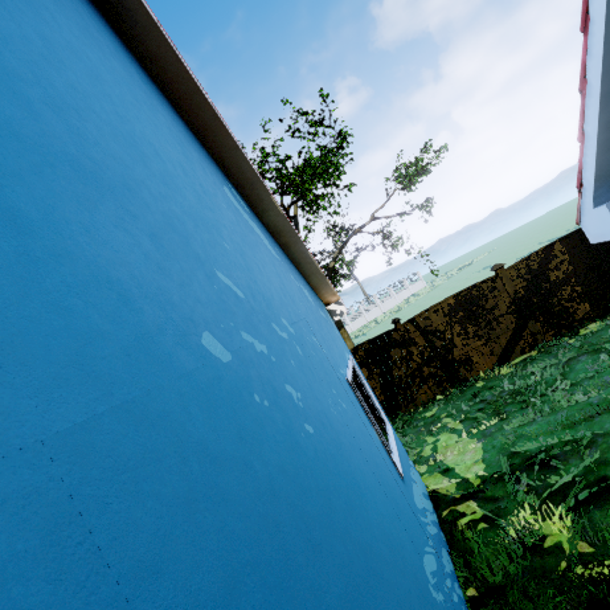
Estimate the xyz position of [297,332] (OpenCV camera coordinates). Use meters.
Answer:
(-0.08, 0.26, 3.79)

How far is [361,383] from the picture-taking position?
6.94 meters

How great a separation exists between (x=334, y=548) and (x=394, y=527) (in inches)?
66.7

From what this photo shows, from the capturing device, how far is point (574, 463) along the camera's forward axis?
645 centimetres

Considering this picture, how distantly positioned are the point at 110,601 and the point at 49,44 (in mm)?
2201

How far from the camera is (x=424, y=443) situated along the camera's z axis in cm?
959

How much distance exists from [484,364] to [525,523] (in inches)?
268

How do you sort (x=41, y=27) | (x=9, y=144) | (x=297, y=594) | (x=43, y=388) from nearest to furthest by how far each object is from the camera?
(x=43, y=388), (x=9, y=144), (x=297, y=594), (x=41, y=27)

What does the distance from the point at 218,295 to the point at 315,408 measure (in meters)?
1.17

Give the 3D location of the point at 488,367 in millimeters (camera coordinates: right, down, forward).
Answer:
(5104, 1783, 12126)

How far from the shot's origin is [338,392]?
4153 mm

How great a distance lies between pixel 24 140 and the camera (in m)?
1.26

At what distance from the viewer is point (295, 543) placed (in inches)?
60.3

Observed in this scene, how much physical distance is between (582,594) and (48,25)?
6411mm

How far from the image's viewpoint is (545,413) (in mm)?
8233

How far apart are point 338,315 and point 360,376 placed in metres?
1.22

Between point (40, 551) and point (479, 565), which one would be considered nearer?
point (40, 551)

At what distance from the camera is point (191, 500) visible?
1.09 m

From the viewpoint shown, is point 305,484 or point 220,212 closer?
point 305,484

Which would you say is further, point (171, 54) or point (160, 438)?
point (171, 54)

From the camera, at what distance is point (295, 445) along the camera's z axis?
2.12 meters

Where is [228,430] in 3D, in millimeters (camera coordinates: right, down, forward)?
(-283, 462, 1506)

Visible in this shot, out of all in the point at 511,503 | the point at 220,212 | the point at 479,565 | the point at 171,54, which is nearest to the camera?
the point at 220,212
